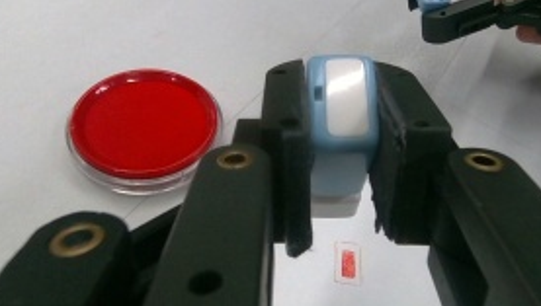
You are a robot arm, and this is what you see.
* **nearer to lens (pixel (x=467, y=215) / pixel (x=194, y=47)):** pixel (x=467, y=215)
* **Euclidean distance pixel (x=467, y=215) to the red dish located at (x=145, y=127) (centimetres):** 19.6
* **depth at the red dish located at (x=145, y=127) (centimetres):** 23.1
